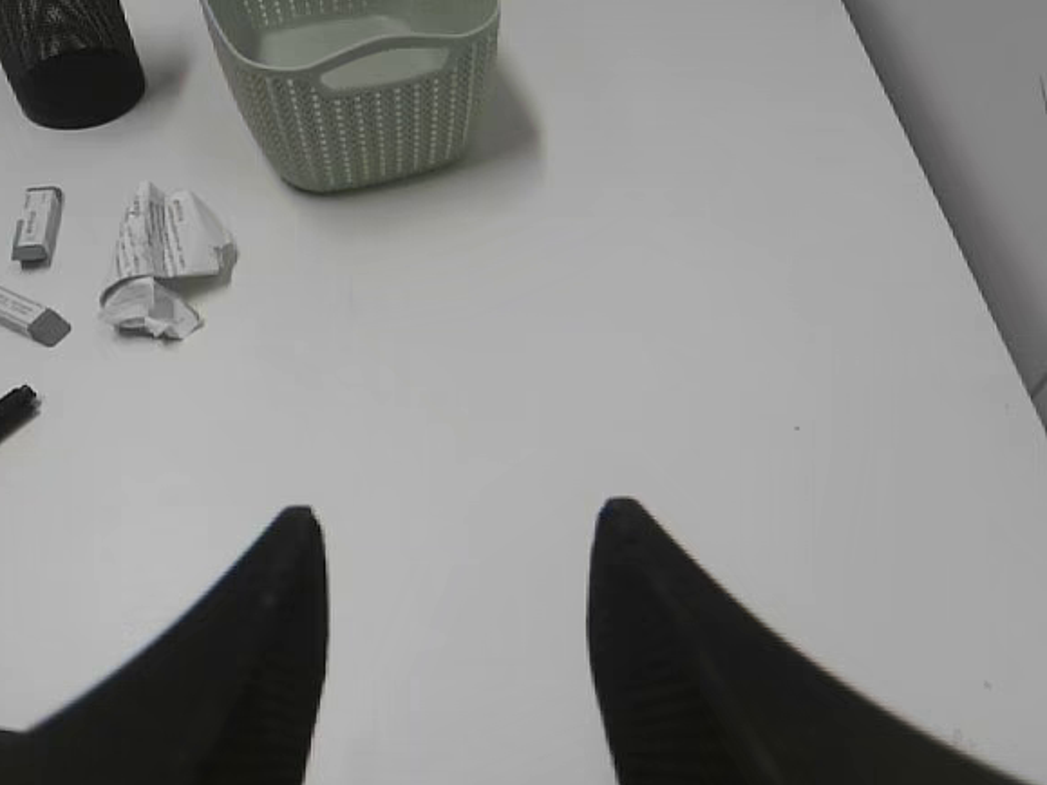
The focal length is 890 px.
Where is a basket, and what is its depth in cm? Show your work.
Pixel: (357, 84)
Edges: (232, 88), (487, 88)
Span in the image = 487 - 232 = 255 px
Real span ~ 13.4 cm
Distance = focal length * real span / span in the image = 890 * 13.4 / 255 = 46.8 cm
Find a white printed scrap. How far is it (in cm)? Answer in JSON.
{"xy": [172, 239], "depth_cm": 45.1}
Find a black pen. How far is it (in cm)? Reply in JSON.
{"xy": [17, 406], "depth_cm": 40.8}
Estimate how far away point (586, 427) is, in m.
0.407
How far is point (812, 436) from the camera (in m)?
0.403
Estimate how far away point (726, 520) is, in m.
0.378
